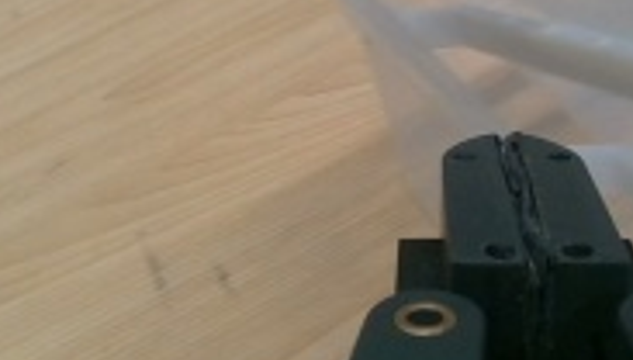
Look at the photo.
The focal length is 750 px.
The real-world distance between point [361, 247] and point [39, 157] is approximately 15 cm.
Measured point to point, point [115, 330] and point [337, 91] are 13 cm apart.
The depth at point [39, 157] is 33 cm.
Of point [115, 330] and point [261, 119], the one with the larger depth is point [261, 119].
For point [337, 91] versus point [88, 43], closer to the camera is point [337, 91].
The real-world distance between point [88, 43] and point [25, 188] is approximately 8 cm.
From the viewpoint of this photo, point [361, 247] is 27 cm away.
Point [25, 188] sits 32 cm from the camera.
